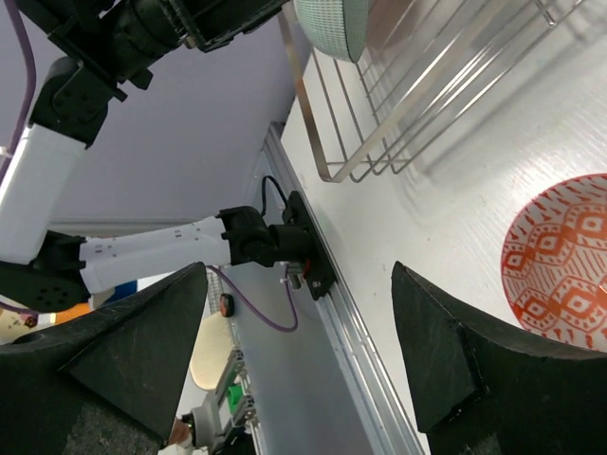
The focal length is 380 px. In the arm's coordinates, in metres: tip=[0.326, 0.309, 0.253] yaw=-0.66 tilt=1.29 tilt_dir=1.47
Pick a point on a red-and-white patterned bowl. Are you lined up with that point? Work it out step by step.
Red-and-white patterned bowl: at (555, 245)
Going straight down, the gripper lands at: (588, 264)
Gap right in the image ≈ -0.015 m
Gap up in the image ≈ 0.013 m
Image right, in the arm's axes = (cos(yaw), sin(yaw)) = (cos(-0.66), sin(-0.66)) = (0.790, -0.613)
Image up, in the arm's axes = (-sin(yaw), cos(yaw)) = (0.613, 0.790)
Move = gap right * image right + gap up * image up = -0.015 * (0.790, -0.613) + 0.013 * (0.613, 0.790) = (-0.004, 0.019) m
Target = tip + move = (0.326, 0.309) + (-0.004, 0.019) = (0.322, 0.328) m
Length of the move = sqrt((-0.004)^2 + 0.019^2) = 0.019 m
Lined up (within 0.02 m)? 0.019 < 0.02, so yes
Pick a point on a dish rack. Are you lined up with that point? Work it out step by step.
Dish rack: at (491, 37)
Going straight down, the gripper lands at: (588, 264)
Gap right in the image ≈ -0.075 m
Gap up in the image ≈ 0.203 m
Image right, in the arm's axes = (cos(yaw), sin(yaw)) = (cos(-0.66), sin(-0.66)) = (0.790, -0.613)
Image up, in the arm's axes = (-sin(yaw), cos(yaw)) = (0.613, 0.790)
Move = gap right * image right + gap up * image up = -0.075 * (0.790, -0.613) + 0.203 * (0.613, 0.790) = (0.065, 0.206) m
Target = tip + move = (0.326, 0.309) + (0.065, 0.206) = (0.391, 0.515) m
Length of the move = sqrt(0.065^2 + 0.206^2) = 0.216 m
Lined up (within 0.02 m)? 0.216 >= 0.02, so no
